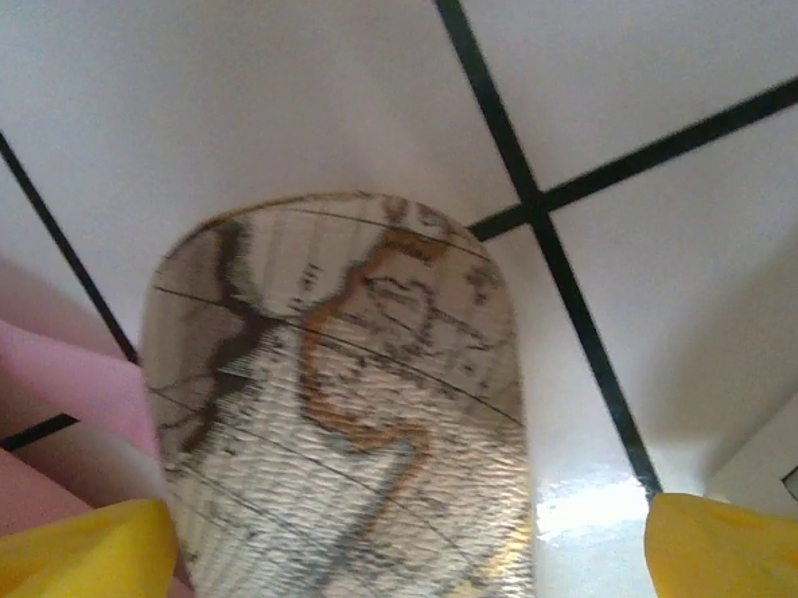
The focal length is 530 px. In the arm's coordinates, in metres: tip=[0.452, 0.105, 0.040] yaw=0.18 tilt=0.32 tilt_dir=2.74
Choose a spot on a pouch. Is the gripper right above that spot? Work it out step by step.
Pouch: pixel (345, 446)
Going straight down, the gripper lands at: (408, 525)
Error right in the picture ≈ -0.006 m
Error up in the picture ≈ 0.021 m
Picture right, in the arm's axes = (cos(yaw), sin(yaw)) = (cos(0.18), sin(0.18)) = (0.984, 0.179)
Picture up, in the arm's axes = (-sin(yaw), cos(yaw)) = (-0.179, 0.984)
Move = error right × picture right + error up × picture up = -0.006 × (0.984, 0.179) + 0.021 × (-0.179, 0.984) = (-0.010, 0.020) m
New position = tip + move = (0.452, 0.105) + (-0.010, 0.020) = (0.442, 0.125) m
Length of the move = √((-0.010)² + 0.020²) = 0.022 m
Lined up (within 0.02 m)? 0.022 ≥ 0.02, so no
